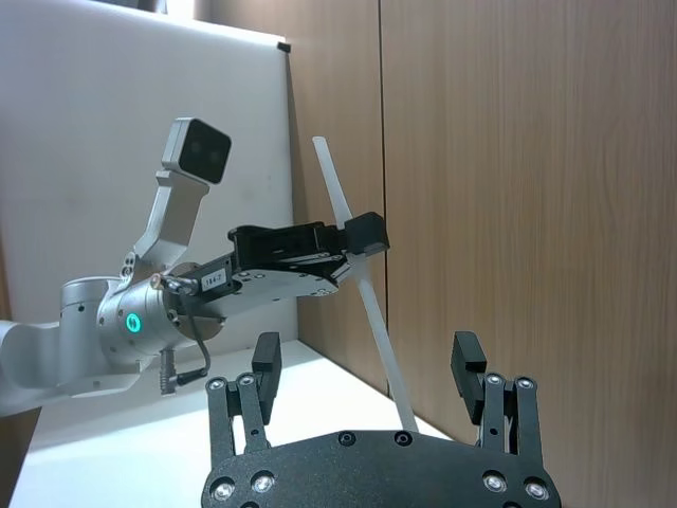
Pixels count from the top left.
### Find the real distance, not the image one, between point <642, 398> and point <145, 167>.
0.809 m.

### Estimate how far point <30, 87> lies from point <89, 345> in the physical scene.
0.596 m.

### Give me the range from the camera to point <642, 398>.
0.349 m.

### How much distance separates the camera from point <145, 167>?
0.778 m.

